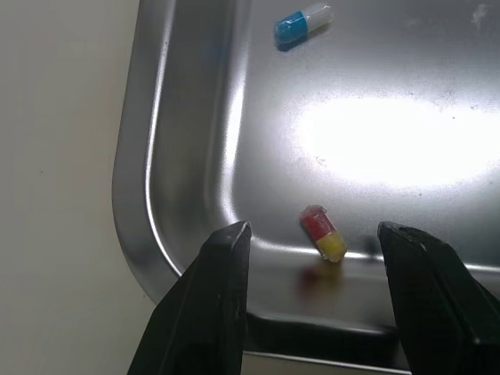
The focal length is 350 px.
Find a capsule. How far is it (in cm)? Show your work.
Pixel: (331, 245)
Endpoints: (307, 208), (339, 259)
Span in the image = √((339 − 307)² + (259 − 208)²) = 60 px
True span ≈ 1.9 cm
Distance = focal length × true span / span in the image = 350 × 1.9 / 60 = 11.1 cm
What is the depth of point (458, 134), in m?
0.118
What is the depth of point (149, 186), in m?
0.099
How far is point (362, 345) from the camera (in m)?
0.087
